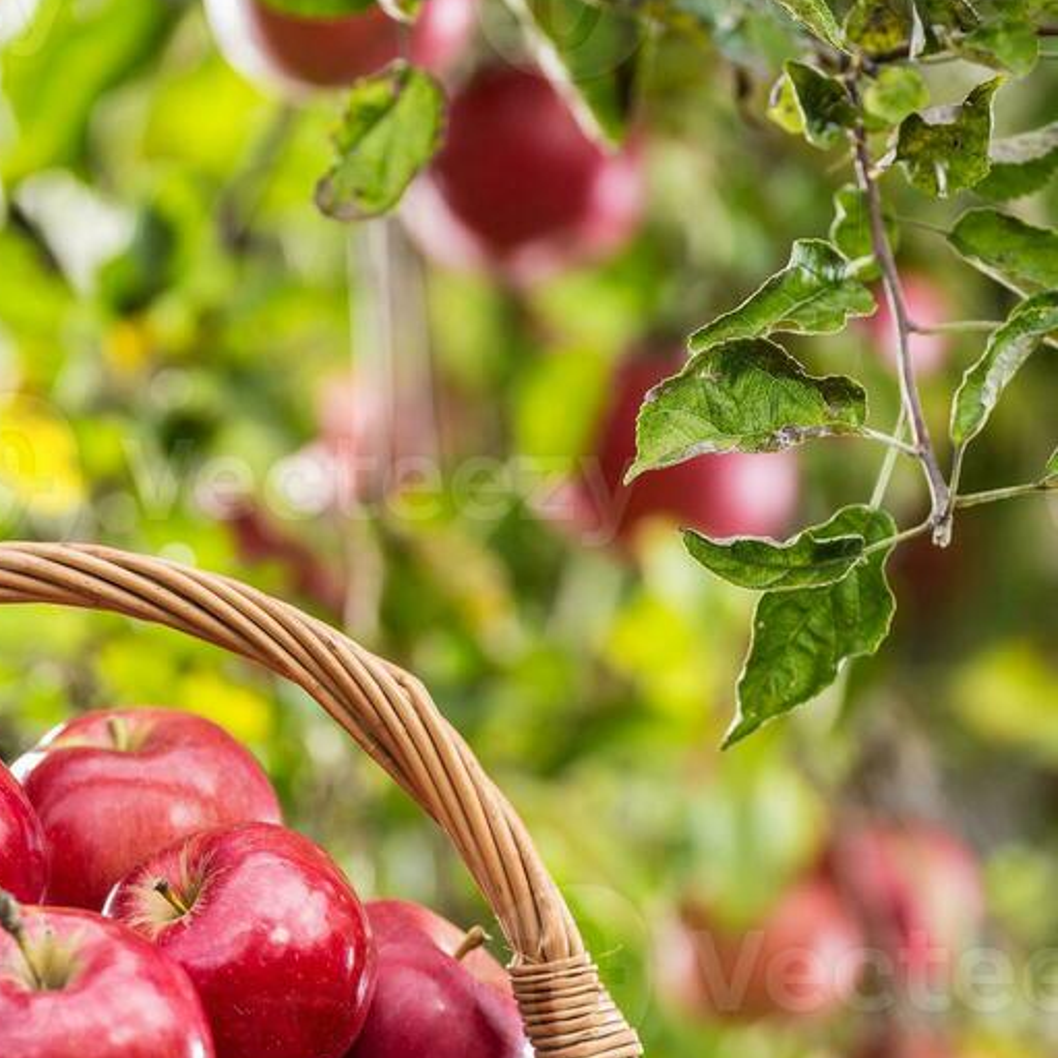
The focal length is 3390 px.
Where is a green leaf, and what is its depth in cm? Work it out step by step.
Pixel: (816, 628)
Edges: (727, 744), (893, 522)
Span in pixels = √((893 − 727)² + (744 − 522)²) = 277 px
Actual span ≈ 7.0 cm
Distance = focal length × actual span ÷ span in pixels = 3390 × 7.0 ÷ 277 = 85.7 cm
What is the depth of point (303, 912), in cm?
89.7
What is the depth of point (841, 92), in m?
0.882
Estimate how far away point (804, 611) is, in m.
0.865
